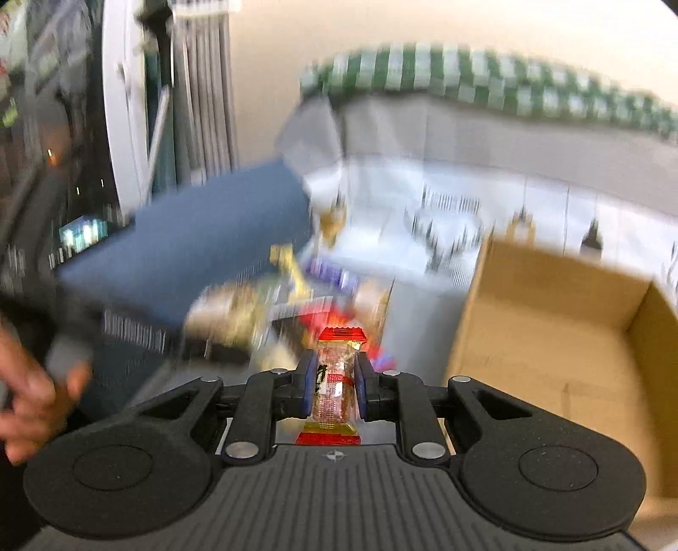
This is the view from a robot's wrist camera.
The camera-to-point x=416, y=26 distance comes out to 61.2 cm.
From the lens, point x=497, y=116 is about 52.2 cm away.
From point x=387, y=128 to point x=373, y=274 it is 33.2 cm.
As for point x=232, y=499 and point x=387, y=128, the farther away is point x=387, y=128.
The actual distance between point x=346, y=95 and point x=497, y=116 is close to 33.5 cm.
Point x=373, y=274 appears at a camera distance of 53.9 cm.
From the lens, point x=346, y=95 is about 62.7 cm away.
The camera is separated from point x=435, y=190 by 62.0 cm.
